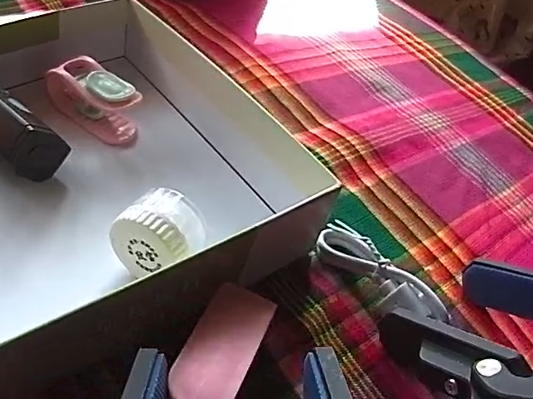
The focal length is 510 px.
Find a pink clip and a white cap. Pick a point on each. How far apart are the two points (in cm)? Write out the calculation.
Pink clip: at (84, 90), depth ≈ 19.5 cm
White cap: at (162, 225), depth ≈ 14.6 cm
Gap in the image plane ≈ 6.8 cm
Depth gap = 19.5 - 14.6 = 4.9 cm
Total distance = √(gap in the image plane² + depth gap²) = √(6.8² + 4.9²) = 8.4 cm
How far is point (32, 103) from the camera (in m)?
0.21
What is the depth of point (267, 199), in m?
0.20
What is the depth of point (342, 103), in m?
0.26
